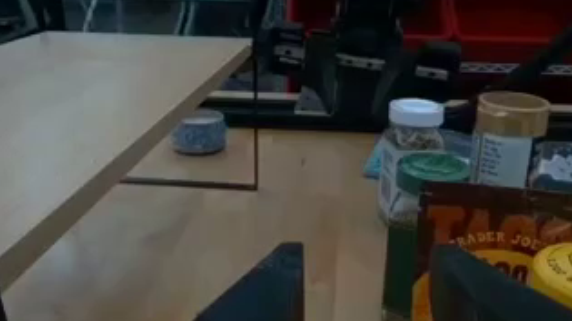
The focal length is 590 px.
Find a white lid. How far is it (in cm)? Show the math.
Location: (418, 113)
Opposite edges: (389, 113), (443, 113)
Size in pixels = 443 - 389 = 54 px
True size ≈ 4.3 cm
Depth = focal length * true size / size in pixels = 590 * 4.3 / 54 = 47.0 cm
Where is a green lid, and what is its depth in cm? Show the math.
Location: (434, 165)
Opposite edges: (398, 173), (467, 173)
Size in pixels = 467 - 398 = 69 px
True size ≈ 4.2 cm
Depth = focal length * true size / size in pixels = 590 * 4.2 / 69 = 35.9 cm
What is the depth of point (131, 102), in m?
0.329
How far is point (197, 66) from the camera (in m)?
0.417
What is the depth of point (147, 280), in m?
0.429
